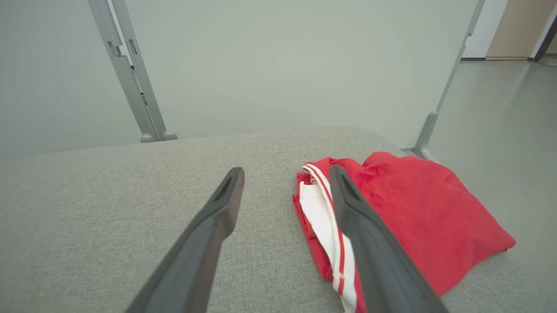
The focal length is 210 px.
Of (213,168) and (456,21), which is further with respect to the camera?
(456,21)

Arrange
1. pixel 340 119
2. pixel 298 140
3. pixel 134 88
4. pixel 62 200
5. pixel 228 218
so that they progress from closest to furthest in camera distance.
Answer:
pixel 228 218
pixel 62 200
pixel 298 140
pixel 134 88
pixel 340 119

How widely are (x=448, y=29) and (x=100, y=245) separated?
0.92 metres

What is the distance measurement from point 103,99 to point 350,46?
2.317 feet

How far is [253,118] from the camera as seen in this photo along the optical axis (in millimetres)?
697

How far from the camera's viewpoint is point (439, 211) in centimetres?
21.6

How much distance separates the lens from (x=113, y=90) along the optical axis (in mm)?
574

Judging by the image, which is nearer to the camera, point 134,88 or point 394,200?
point 394,200

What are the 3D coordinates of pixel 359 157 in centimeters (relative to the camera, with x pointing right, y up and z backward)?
(12.6, -0.1, -33.6)

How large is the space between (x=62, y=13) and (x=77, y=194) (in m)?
0.48

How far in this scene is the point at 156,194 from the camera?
0.26 metres

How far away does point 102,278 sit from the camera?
7.00 inches

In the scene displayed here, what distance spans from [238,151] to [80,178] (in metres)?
0.22

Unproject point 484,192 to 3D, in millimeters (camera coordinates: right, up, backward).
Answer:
(808, -141, -824)

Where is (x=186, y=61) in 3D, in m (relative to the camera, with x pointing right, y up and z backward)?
(-0.247, 0.256, -0.568)

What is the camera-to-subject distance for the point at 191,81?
601 mm

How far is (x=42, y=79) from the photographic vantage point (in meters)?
0.52

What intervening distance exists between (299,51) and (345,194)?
0.60m

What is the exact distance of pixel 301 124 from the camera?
0.74 m

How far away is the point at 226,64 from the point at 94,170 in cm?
41.5

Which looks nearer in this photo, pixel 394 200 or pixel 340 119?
pixel 394 200

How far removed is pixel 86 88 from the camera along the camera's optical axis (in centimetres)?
55.7

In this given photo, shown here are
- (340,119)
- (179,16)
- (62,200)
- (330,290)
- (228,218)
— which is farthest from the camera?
(340,119)
